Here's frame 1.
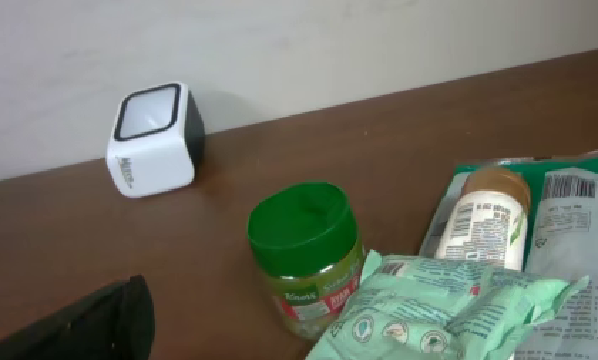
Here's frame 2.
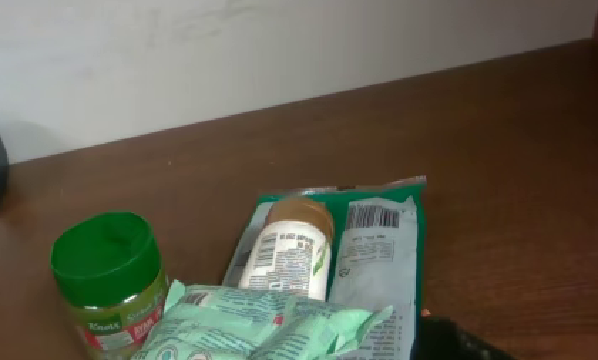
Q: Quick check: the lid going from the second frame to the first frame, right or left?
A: Right
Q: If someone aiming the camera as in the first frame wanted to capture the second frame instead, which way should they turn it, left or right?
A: Right
